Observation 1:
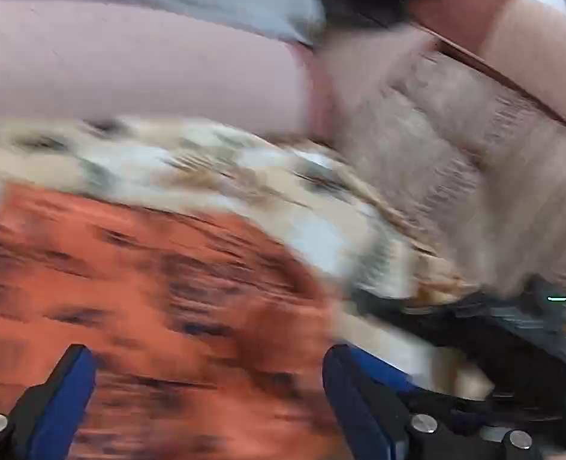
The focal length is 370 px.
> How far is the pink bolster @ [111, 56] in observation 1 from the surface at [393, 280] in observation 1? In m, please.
0.494
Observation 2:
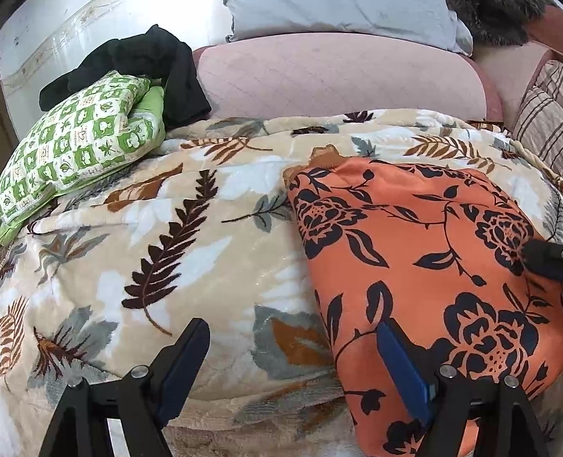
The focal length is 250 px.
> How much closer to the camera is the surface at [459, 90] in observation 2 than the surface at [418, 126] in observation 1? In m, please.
0.249
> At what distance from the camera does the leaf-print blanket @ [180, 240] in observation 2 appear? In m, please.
0.250
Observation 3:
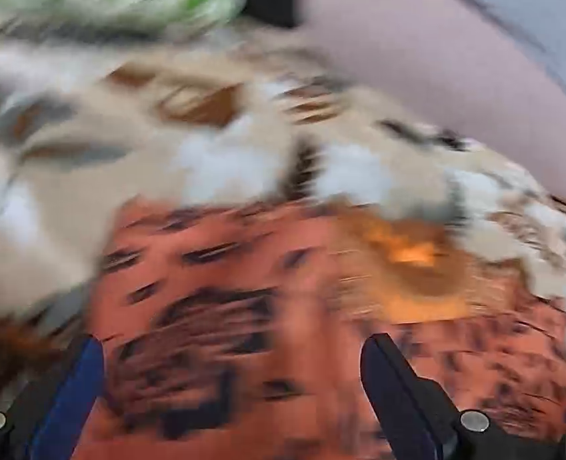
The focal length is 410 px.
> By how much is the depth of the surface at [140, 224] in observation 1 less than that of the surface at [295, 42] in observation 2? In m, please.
0.100
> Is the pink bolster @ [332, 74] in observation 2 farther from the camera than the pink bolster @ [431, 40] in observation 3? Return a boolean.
False
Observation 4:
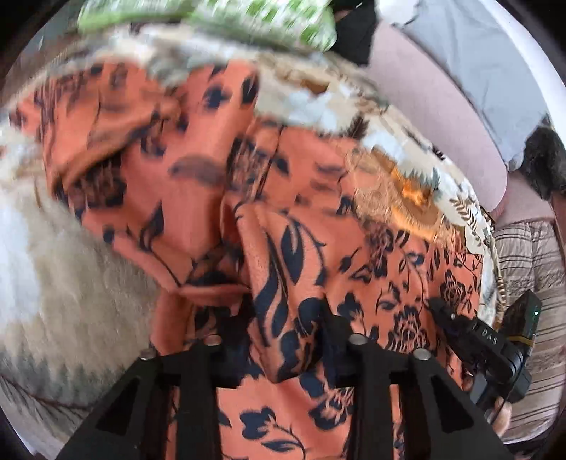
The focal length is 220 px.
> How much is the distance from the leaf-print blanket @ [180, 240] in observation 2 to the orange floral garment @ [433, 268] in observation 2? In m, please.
0.235
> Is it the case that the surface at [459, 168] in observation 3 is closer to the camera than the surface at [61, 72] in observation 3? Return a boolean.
False
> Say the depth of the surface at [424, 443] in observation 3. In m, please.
0.075
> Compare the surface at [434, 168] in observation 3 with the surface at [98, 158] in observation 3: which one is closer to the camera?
surface at [98, 158] in observation 3
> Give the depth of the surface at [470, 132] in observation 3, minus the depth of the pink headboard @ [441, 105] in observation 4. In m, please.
0.213
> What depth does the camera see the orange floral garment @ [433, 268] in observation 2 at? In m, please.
0.130
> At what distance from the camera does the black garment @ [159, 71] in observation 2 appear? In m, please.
0.413
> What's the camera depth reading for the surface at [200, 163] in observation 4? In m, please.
0.116
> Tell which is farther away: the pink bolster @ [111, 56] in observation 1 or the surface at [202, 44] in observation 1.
surface at [202, 44] in observation 1
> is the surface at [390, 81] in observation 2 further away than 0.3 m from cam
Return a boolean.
True
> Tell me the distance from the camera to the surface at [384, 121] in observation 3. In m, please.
0.503
